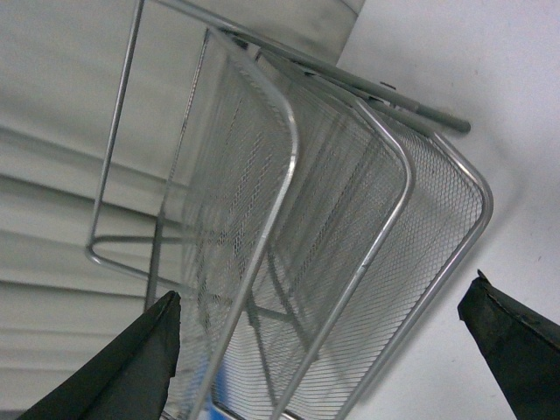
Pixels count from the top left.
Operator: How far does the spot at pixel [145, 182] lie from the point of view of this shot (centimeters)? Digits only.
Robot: 51.1
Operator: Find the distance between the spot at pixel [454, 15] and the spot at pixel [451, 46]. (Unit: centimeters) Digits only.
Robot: 3.7
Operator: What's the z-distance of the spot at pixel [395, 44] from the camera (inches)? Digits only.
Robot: 16.9
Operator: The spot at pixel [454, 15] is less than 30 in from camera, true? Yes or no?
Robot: yes
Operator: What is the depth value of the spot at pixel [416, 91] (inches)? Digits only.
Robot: 14.7
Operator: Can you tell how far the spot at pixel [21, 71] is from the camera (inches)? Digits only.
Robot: 15.5
